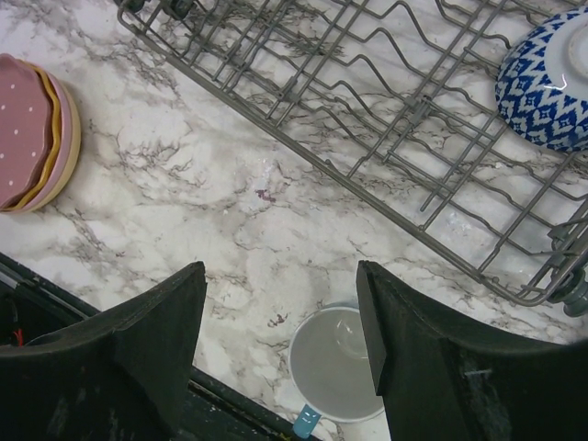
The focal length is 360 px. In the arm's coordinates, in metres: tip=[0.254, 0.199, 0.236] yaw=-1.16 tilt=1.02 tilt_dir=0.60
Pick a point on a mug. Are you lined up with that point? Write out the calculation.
Mug: at (322, 372)
Going straight down, the gripper lands at: (356, 267)
Error right in the image ≈ -0.020 m
Error up in the image ≈ -0.082 m
Image right, in the arm's axes = (cos(yaw), sin(yaw)) = (cos(-1.16), sin(-1.16)) = (0.399, -0.917)
Image up, in the arm's axes = (-sin(yaw), cos(yaw)) = (0.917, 0.399)
Move = error right · image right + error up · image up = -0.020 · (0.399, -0.917) + (-0.082) · (0.917, 0.399) = (-0.083, -0.014) m
New position = tip + move = (0.254, 0.199) + (-0.083, -0.014) = (0.171, 0.185) m
Length of the move = √((-0.083)² + (-0.014)²) = 0.084 m
Lined up (within 0.02 m)? 0.084 ≥ 0.02, so no
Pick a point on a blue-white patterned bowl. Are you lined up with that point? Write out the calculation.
Blue-white patterned bowl: at (542, 82)
Going straight down, the gripper lands at: (356, 267)
Error right in the image ≈ 0.157 m
Error up in the image ≈ 0.141 m
Image right, in the arm's axes = (cos(yaw), sin(yaw)) = (cos(-1.16), sin(-1.16)) = (0.399, -0.917)
Image up, in the arm's axes = (-sin(yaw), cos(yaw)) = (0.917, 0.399)
Move = error right · image right + error up · image up = 0.157 · (0.399, -0.917) + 0.141 · (0.917, 0.399) = (0.192, -0.088) m
New position = tip + move = (0.254, 0.199) + (0.192, -0.088) = (0.446, 0.111) m
Length of the move = √(0.192² + (-0.088)²) = 0.211 m
Lined up (within 0.02 m)? 0.211 ≥ 0.02, so no
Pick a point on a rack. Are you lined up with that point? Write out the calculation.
Rack: at (377, 89)
Going straight down, the gripper lands at: (356, 267)
Error right in the image ≈ 0.028 m
Error up in the image ≈ 0.180 m
Image right, in the arm's axes = (cos(yaw), sin(yaw)) = (cos(-1.16), sin(-1.16)) = (0.399, -0.917)
Image up, in the arm's axes = (-sin(yaw), cos(yaw)) = (0.917, 0.399)
Move = error right · image right + error up · image up = 0.028 · (0.399, -0.917) + 0.180 · (0.917, 0.399) = (0.176, 0.046) m
New position = tip + move = (0.254, 0.199) + (0.176, 0.046) = (0.430, 0.245) m
Length of the move = √(0.176² + 0.046²) = 0.182 m
Lined up (within 0.02 m)? 0.182 ≥ 0.02, so no
